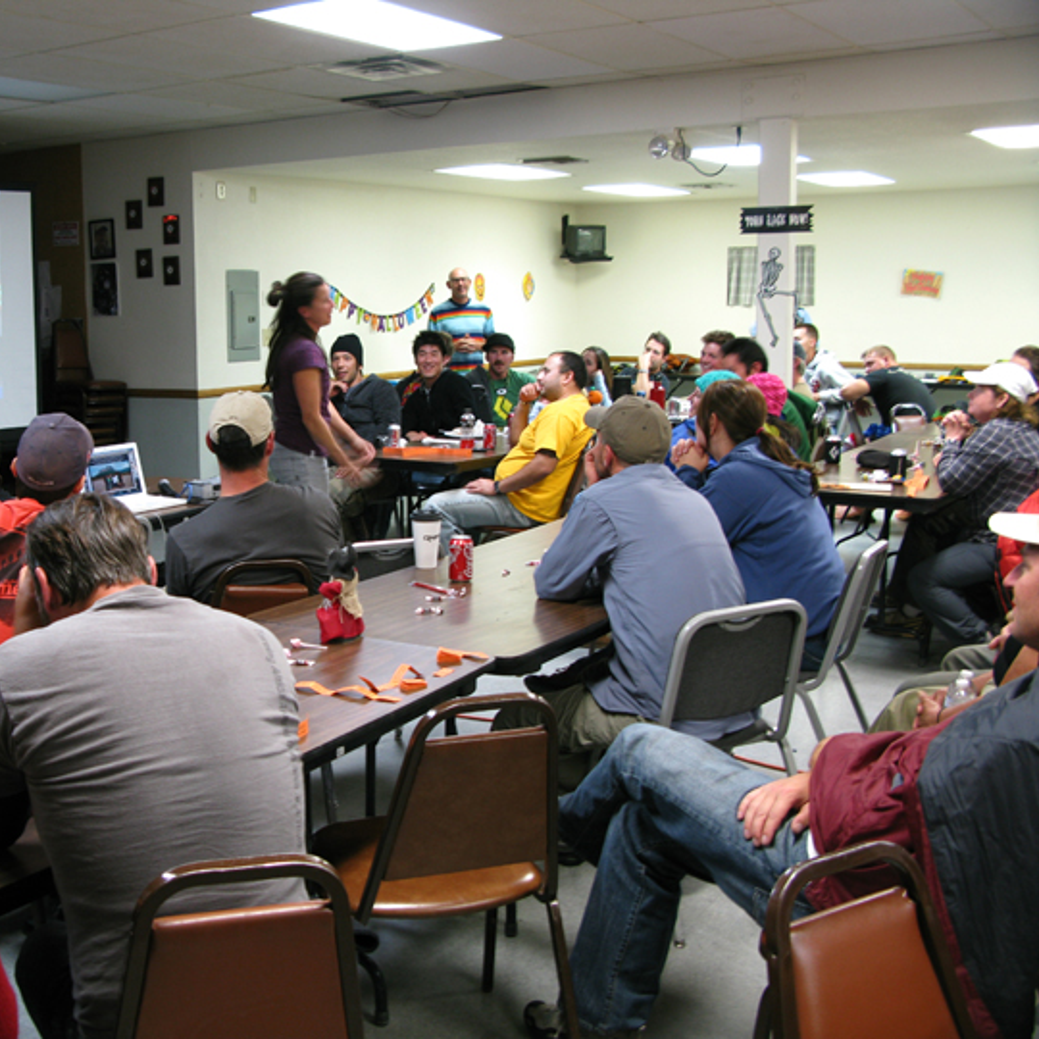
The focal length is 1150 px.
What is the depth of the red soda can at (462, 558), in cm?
333.0
